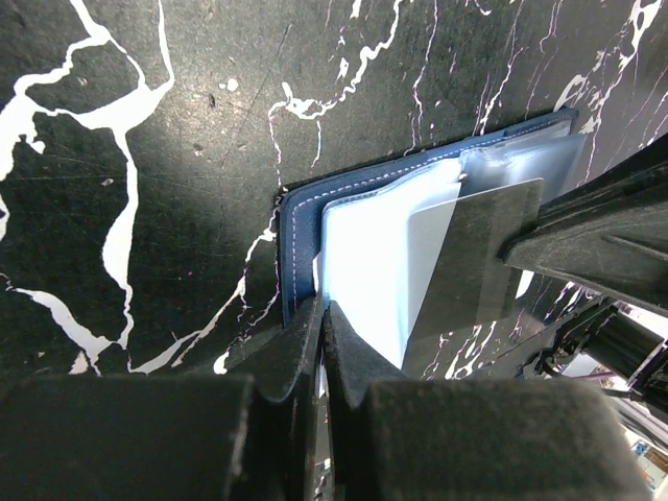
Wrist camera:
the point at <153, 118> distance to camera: 3.4 in
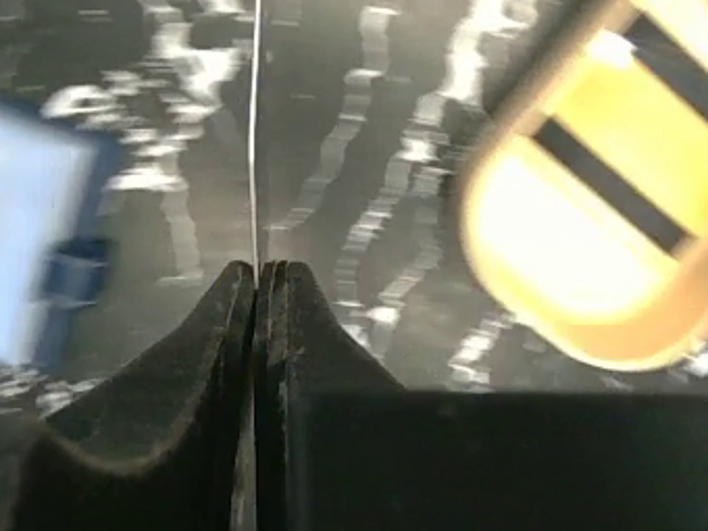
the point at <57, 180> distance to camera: 12.0 in
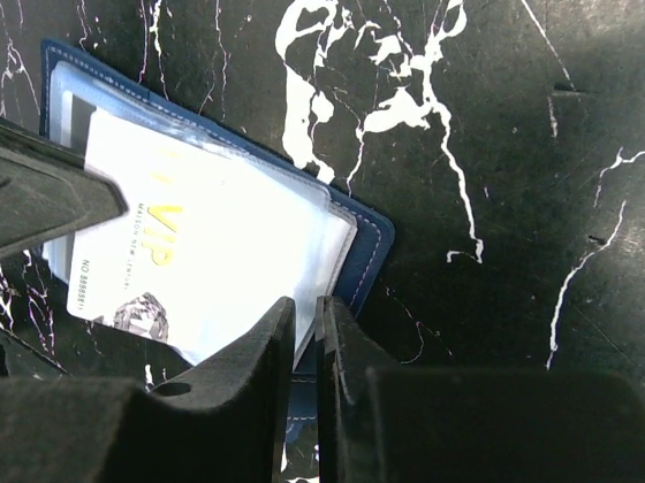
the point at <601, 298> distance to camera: 4.5 in
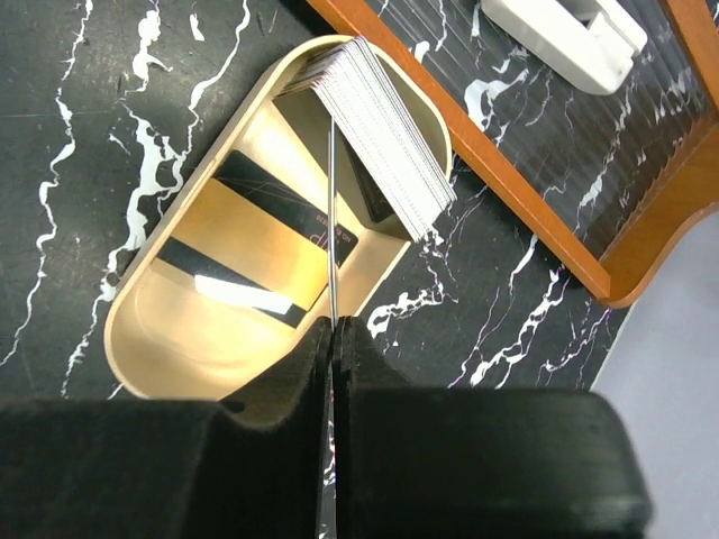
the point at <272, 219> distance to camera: 9.2 in
